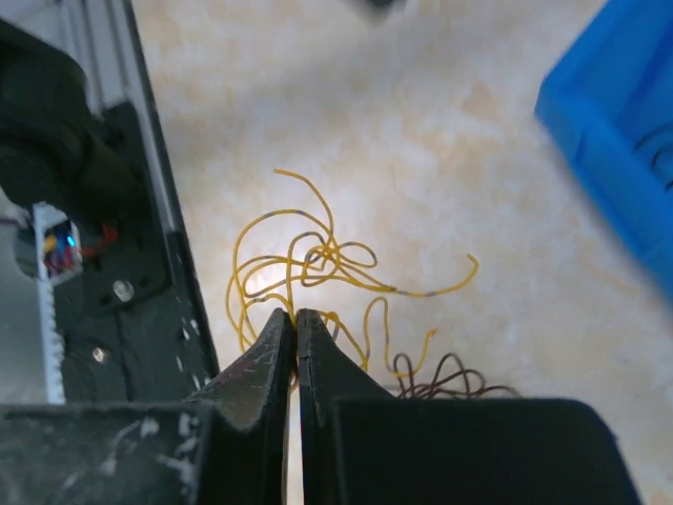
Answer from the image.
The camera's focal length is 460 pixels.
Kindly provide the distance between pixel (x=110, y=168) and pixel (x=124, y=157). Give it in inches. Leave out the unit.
2.3
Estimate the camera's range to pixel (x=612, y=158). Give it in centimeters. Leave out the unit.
24.4
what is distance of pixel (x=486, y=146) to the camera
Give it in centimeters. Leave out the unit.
32.2
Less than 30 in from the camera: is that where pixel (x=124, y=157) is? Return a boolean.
True
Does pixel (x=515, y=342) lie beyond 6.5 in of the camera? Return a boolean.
True
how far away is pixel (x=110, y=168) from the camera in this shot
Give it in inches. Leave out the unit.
13.0
